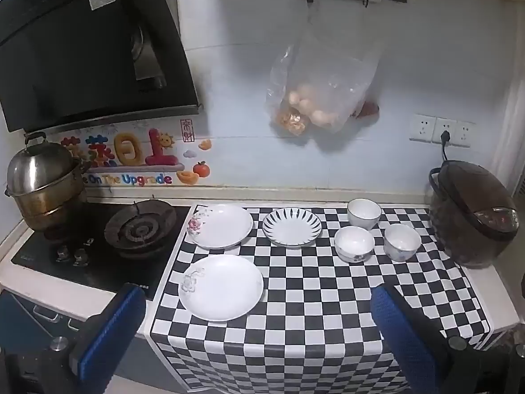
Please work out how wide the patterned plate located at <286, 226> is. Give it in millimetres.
I'd estimate 186 millimetres.
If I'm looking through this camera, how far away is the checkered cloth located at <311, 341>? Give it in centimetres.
Estimated at 53.9 centimetres.
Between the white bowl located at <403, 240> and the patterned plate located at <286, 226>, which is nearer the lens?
The white bowl is closer.
